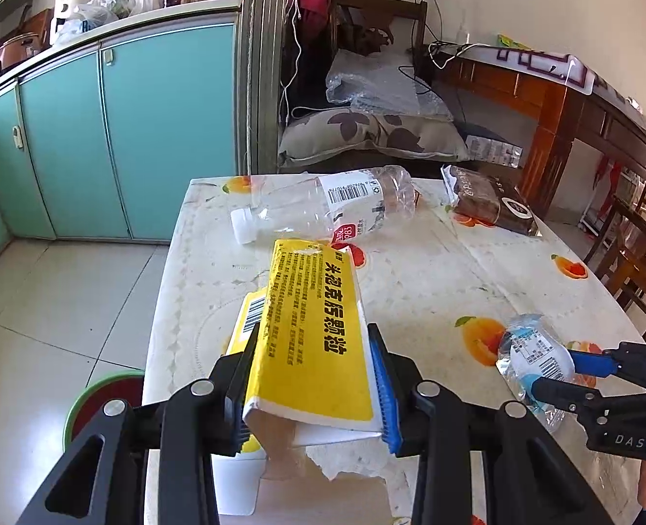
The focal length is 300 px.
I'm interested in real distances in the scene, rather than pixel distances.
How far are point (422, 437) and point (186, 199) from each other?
1.110 feet

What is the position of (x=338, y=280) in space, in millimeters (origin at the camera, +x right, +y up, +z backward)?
(7, -8, -132)

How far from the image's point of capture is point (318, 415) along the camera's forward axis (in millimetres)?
70

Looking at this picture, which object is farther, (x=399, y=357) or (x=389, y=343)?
(x=389, y=343)

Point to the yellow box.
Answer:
(311, 335)

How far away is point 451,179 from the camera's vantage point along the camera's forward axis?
394 mm

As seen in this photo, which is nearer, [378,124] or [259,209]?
[259,209]

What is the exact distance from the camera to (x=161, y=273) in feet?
2.77

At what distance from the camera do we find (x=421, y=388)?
0.08 metres

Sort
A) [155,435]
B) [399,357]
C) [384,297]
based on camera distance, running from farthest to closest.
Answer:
1. [384,297]
2. [399,357]
3. [155,435]

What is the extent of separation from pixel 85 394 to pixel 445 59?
45.18 inches

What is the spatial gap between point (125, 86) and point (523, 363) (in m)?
0.96

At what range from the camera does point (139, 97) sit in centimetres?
59.9

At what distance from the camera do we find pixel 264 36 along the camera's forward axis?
1.237ft

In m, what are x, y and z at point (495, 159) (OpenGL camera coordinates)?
(0.658, 0.387, -0.956)

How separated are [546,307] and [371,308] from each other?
0.20 metres

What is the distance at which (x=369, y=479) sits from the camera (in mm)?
127

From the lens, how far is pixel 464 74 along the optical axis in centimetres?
66.9
